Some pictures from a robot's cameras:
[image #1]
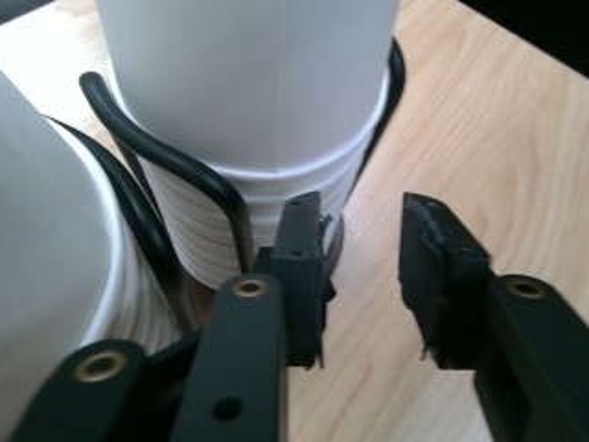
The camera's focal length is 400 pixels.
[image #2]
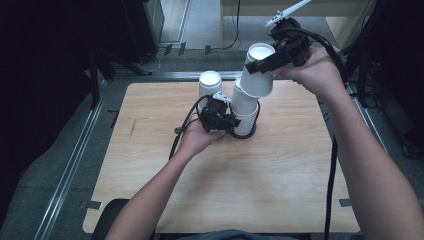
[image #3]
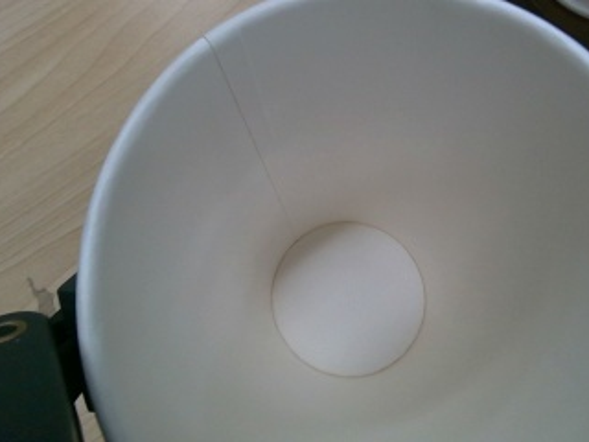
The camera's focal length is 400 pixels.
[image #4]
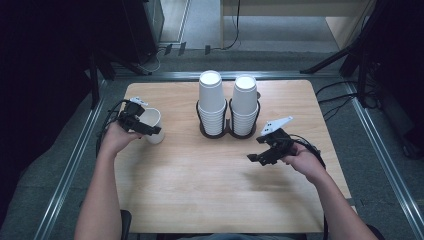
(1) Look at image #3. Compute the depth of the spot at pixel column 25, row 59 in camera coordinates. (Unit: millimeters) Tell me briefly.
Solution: Somewhere near 197 mm.
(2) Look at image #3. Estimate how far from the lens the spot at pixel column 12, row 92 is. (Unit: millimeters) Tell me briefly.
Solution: Approximately 192 mm.
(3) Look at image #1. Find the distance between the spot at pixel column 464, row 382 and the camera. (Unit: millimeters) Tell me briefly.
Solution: Somewhere near 211 mm.
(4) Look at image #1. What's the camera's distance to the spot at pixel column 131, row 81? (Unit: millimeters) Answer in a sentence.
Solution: It's roughly 104 mm from the lens.
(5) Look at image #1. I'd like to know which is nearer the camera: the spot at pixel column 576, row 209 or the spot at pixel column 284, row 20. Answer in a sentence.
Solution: I'd say the spot at pixel column 284, row 20.
